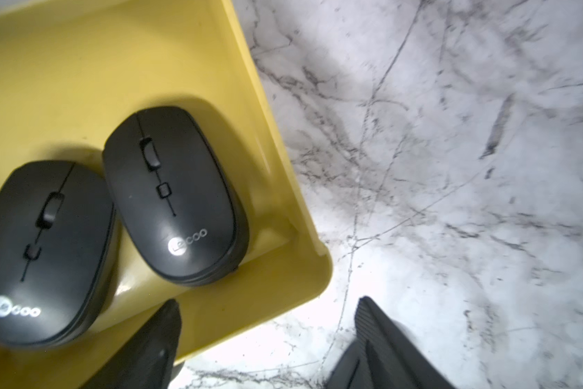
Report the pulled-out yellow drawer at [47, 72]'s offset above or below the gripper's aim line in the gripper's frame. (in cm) It's 8 cm up.
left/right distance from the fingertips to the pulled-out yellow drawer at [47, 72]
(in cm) Maybe 12 cm to the left.
